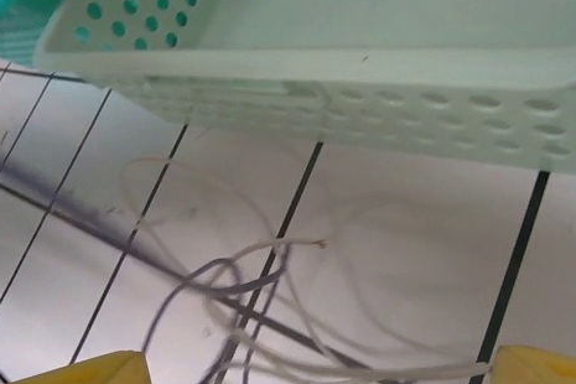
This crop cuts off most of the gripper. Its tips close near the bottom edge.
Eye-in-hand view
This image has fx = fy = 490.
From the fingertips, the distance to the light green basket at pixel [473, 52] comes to 3.0 in.
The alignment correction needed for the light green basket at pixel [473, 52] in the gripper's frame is 1.4 in to the right and 2.0 in up.
